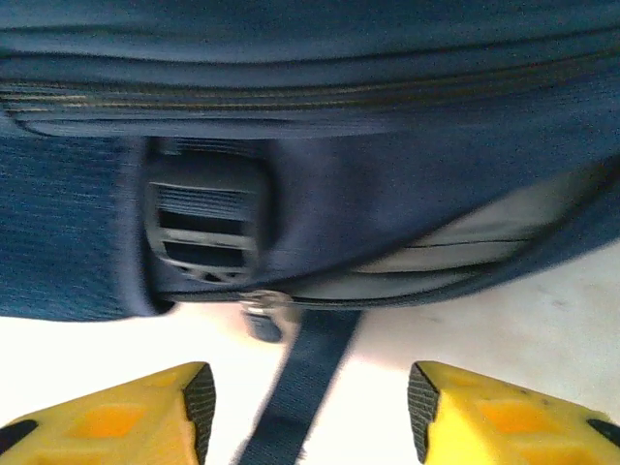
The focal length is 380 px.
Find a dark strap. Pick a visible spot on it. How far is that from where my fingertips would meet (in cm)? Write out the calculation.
Where the fingertips would meet: at (312, 380), depth ~ 9.3 cm
Dark strap: at (325, 331), depth ~ 16.5 cm
Forward = object depth - fingertip depth = 16.5 - 9.3 = 7.2 cm
Right of the fingertips ~ 0.6 cm
Down from the fingertips ~ 0.6 cm
Straight-line distance = sqrt(forward**2 + right**2 + down**2) = sqrt(7.2**2 + 0.6**2 + 0.6**2) = 7.2 cm
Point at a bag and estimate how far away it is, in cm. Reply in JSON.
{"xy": [332, 155], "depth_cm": 9.9}
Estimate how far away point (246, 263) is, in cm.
10.9
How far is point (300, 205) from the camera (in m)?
0.107
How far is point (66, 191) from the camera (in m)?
0.107
